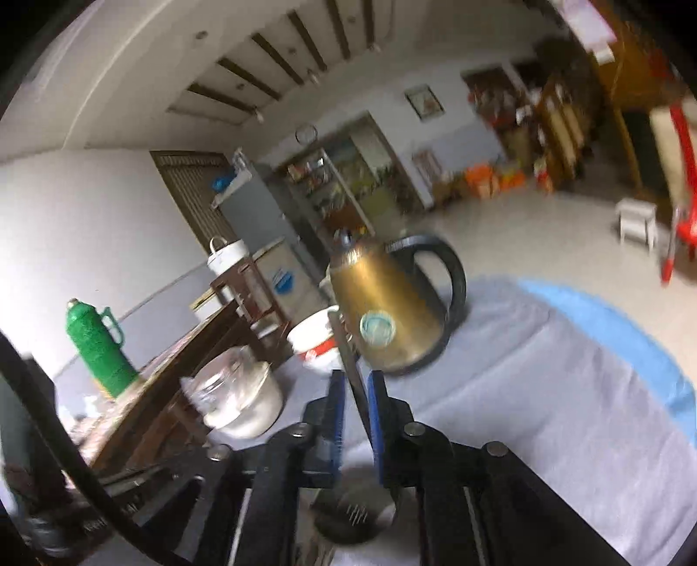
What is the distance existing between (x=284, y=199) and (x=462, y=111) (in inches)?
131.86

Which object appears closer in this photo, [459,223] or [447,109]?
[459,223]

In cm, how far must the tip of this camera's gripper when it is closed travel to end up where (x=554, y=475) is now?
21.4

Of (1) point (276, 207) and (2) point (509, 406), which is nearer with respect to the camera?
(2) point (509, 406)

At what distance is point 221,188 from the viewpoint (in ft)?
8.317

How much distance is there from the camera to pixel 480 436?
0.790ft

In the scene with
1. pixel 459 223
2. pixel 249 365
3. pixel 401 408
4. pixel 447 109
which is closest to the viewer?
pixel 401 408

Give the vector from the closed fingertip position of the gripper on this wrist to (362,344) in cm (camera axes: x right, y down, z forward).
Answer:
(1.3, 1.9, 26.6)

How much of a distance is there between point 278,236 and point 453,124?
3443mm

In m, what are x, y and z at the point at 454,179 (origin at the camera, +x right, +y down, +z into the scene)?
(1.568, -1.980, 3.622)

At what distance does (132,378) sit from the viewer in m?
0.543

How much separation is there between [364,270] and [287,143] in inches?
177.66

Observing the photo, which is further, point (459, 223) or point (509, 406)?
point (459, 223)

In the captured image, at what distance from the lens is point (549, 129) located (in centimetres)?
167.7

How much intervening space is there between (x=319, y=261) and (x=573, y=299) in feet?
10.030

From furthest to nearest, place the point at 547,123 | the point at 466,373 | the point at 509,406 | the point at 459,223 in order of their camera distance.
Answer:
1. the point at 459,223
2. the point at 547,123
3. the point at 466,373
4. the point at 509,406

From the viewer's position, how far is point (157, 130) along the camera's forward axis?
1.756 meters

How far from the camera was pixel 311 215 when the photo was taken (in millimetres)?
3828

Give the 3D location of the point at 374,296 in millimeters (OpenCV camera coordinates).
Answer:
(29, -14, 364)

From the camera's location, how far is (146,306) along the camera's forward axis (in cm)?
149.4

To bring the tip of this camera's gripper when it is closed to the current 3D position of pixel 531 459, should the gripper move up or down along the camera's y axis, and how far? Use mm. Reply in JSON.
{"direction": "down", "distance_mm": 109}

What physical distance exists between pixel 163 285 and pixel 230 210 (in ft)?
4.353

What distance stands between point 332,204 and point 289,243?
6.540 feet

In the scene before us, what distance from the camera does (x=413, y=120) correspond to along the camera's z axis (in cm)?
353.5

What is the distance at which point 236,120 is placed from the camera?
9.555ft

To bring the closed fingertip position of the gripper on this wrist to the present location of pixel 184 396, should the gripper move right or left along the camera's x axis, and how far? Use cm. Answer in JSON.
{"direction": "left", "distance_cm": 45.0}

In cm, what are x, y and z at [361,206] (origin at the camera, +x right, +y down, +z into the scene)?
(15.7, -183.5, 466.8)
